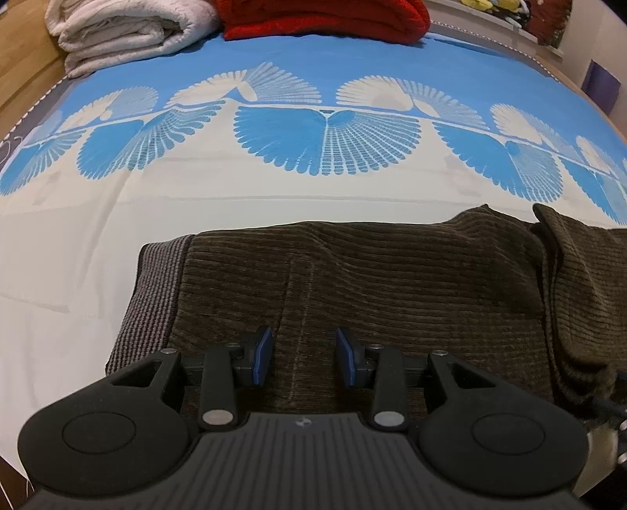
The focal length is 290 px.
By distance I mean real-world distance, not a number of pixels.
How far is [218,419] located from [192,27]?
84.4cm

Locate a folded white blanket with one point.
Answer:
[117,31]

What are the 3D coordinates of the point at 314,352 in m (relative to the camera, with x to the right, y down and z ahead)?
(0.006, 0.053, 0.169)

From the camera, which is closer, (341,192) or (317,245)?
(317,245)

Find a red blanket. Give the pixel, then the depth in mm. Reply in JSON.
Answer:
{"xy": [325, 19], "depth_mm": 584}

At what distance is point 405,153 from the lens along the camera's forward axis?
0.351 metres

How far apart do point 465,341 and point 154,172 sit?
379 millimetres

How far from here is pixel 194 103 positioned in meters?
0.412

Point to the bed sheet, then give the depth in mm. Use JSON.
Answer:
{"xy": [117, 219], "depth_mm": 284}

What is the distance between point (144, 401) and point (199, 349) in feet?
0.294

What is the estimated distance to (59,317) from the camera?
21.9 centimetres

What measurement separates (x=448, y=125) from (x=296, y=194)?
1.000ft

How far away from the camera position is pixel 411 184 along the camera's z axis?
0.320 metres

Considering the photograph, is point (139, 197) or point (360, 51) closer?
point (139, 197)

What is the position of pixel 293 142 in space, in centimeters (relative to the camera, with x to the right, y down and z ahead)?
(-1.4, -15.3, 35.3)

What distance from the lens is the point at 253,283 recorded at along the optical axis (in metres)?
0.184

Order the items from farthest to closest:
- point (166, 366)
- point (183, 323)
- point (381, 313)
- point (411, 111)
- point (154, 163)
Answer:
point (411, 111)
point (154, 163)
point (381, 313)
point (183, 323)
point (166, 366)

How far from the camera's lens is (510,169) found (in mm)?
352

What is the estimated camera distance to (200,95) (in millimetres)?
429

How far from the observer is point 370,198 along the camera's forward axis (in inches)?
11.97
